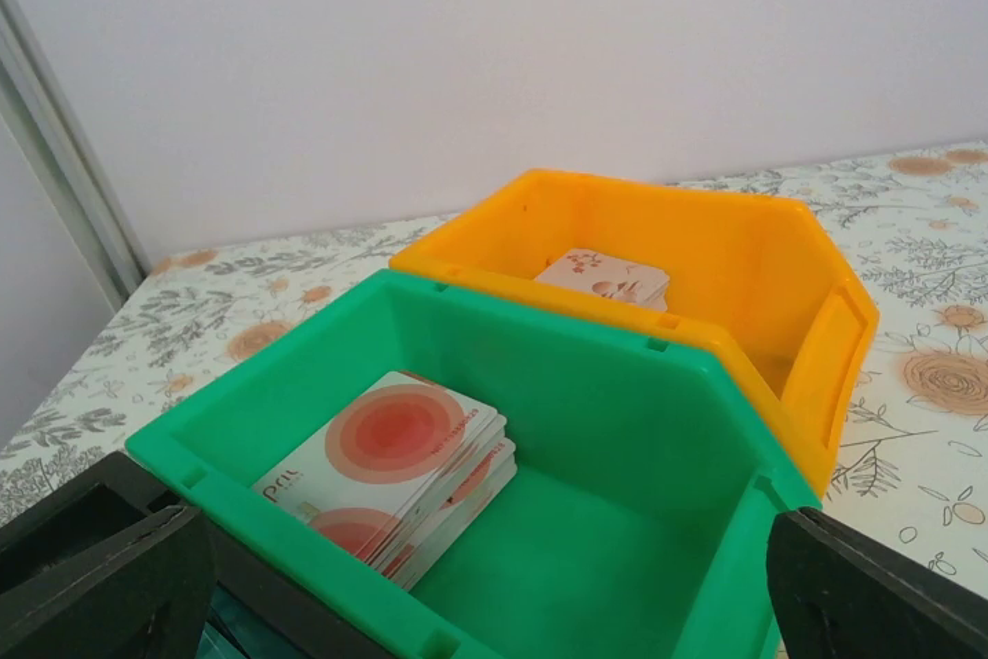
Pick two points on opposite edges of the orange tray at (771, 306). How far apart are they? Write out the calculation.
Actual size ≈ 18.0 cm
Opposite edges: (507, 187), (856, 374)
Size in pixels = √((856 − 507)² + (374 − 187)²) = 396 px
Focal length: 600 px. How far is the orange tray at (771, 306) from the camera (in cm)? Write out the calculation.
Depth = focal length × actual size / size in pixels = 600 × 18.0 / 396 = 27.3 cm
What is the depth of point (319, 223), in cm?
49.3
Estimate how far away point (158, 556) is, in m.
0.081
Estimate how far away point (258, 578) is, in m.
0.136
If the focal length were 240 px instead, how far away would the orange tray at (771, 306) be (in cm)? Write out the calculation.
Depth = focal length × actual size / size in pixels = 240 × 18.0 / 396 = 10.9 cm
